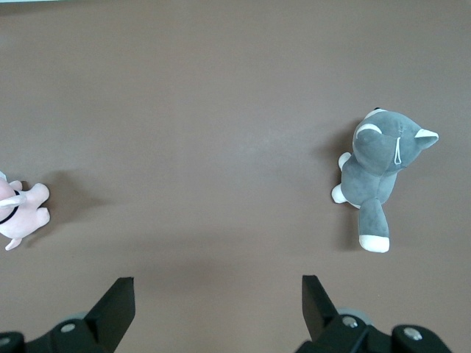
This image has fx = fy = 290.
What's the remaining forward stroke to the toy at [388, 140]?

That'd be 32.9 cm.

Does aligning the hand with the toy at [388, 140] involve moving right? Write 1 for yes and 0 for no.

1

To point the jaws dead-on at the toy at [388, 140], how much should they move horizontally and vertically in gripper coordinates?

You'd move 27.2 cm to the right and 8.6 cm up.

